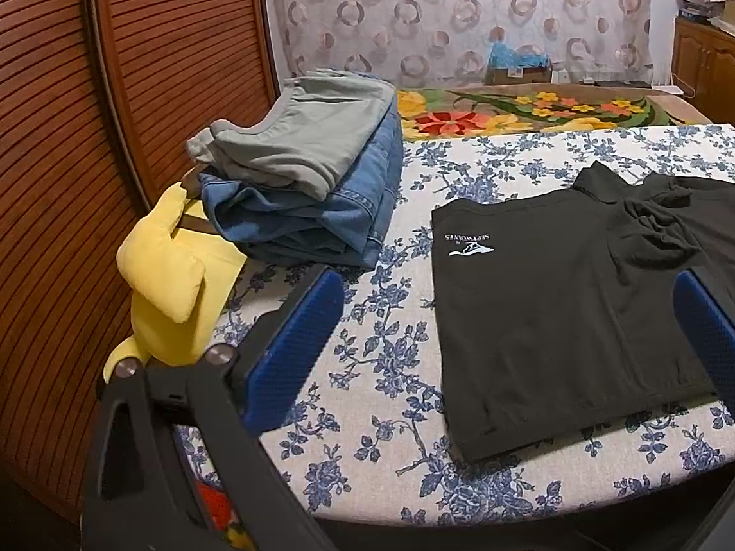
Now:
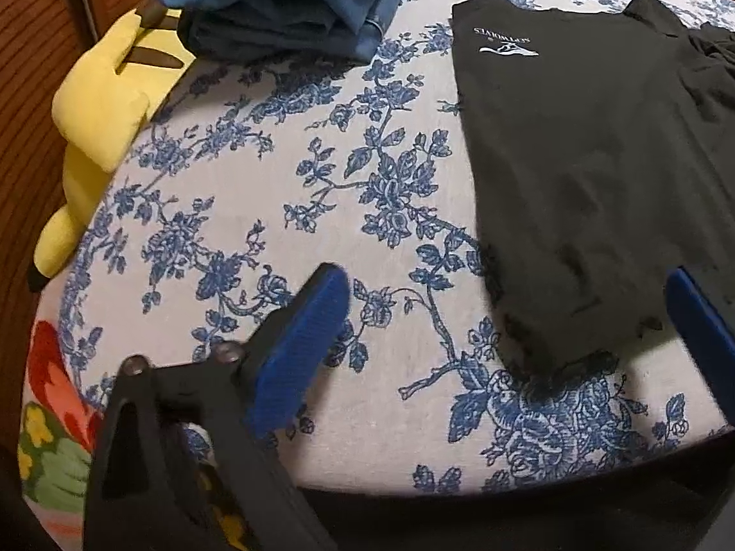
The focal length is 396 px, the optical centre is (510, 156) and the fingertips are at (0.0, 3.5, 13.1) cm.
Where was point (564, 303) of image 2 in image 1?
[478, 428]
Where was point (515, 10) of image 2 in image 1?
[480, 209]
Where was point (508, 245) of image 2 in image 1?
[454, 397]
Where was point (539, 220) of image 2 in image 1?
[476, 380]
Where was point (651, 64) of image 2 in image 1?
[584, 239]
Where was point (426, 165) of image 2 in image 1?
[412, 347]
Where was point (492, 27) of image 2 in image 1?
[459, 230]
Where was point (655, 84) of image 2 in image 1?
[585, 257]
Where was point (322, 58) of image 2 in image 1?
[341, 265]
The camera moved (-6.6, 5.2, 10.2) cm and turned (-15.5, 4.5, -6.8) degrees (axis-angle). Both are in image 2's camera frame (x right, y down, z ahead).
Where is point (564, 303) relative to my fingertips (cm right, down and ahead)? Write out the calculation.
In image 1: (478, 428)
Lens distortion: too large to triangulate
Depth ~ 11.5 cm
Right of the camera ~ 1.7 cm
Down from the camera ~ 4.5 cm
Offset = (right, down, depth) - fingertips = (1.7, 4.5, 11.5) - (0.0, 3.5, 13.1) = (1.7, 1.0, -1.6) cm
Between the fingers? yes
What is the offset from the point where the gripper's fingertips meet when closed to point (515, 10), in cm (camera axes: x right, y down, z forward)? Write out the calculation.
In image 1: (480, 209)
Lens distortion: too large to triangulate
Depth ~ 29.0 cm
Right of the camera ~ 0.4 cm
Down from the camera ~ -11.2 cm
Offset = (right, down, depth) - fingertips = (0.4, -11.2, 29.0) - (0.0, 3.5, 13.1) = (0.4, -14.7, 15.9) cm
Between the fingers? no
